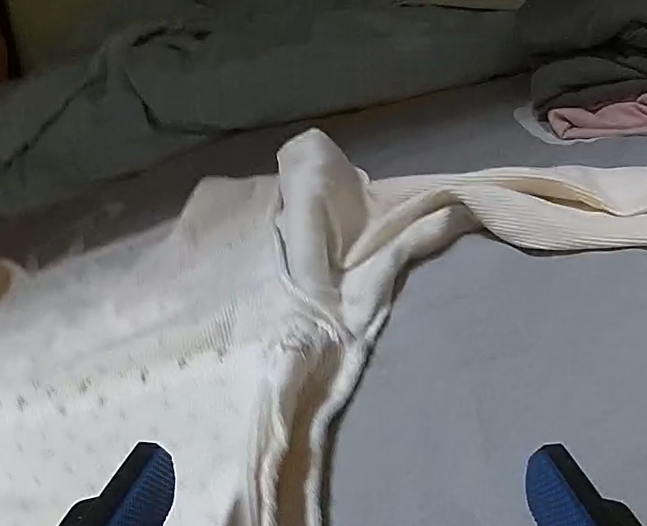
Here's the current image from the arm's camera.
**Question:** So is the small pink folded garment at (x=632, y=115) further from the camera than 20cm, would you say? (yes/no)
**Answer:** Yes

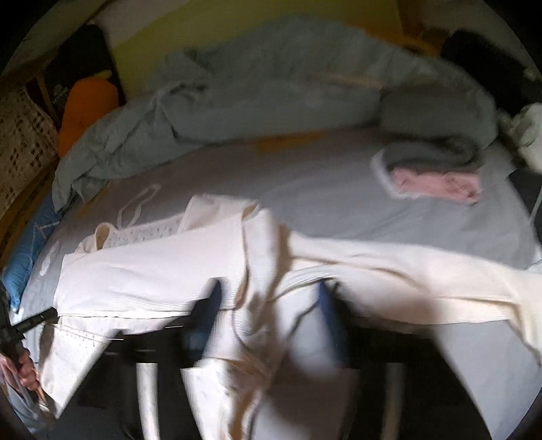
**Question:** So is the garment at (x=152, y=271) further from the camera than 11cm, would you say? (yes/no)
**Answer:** Yes

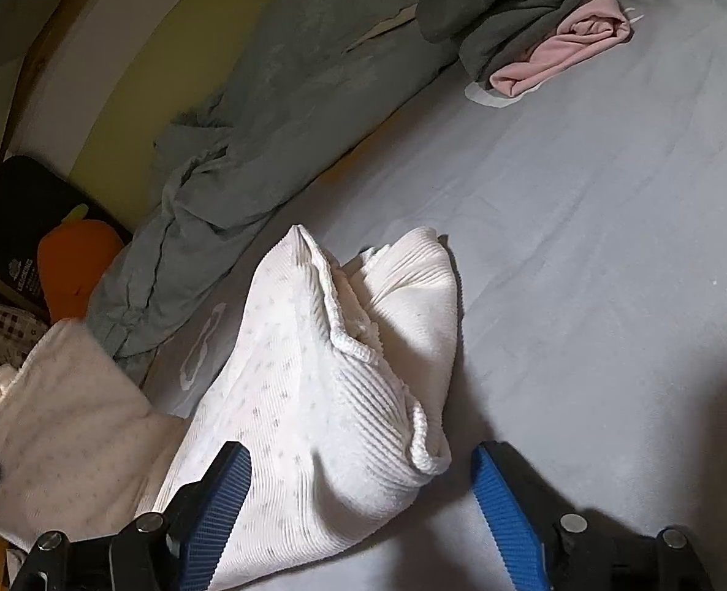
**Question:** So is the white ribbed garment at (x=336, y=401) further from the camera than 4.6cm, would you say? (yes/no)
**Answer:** Yes

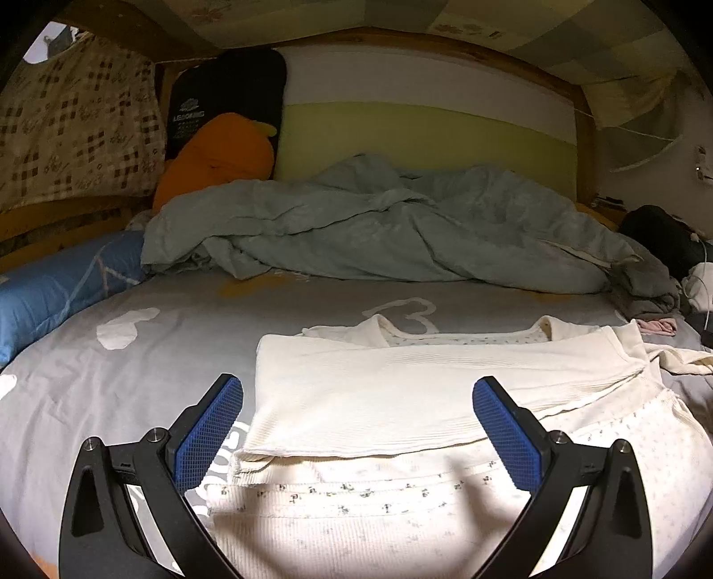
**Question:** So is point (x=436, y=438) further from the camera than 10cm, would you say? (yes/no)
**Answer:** Yes

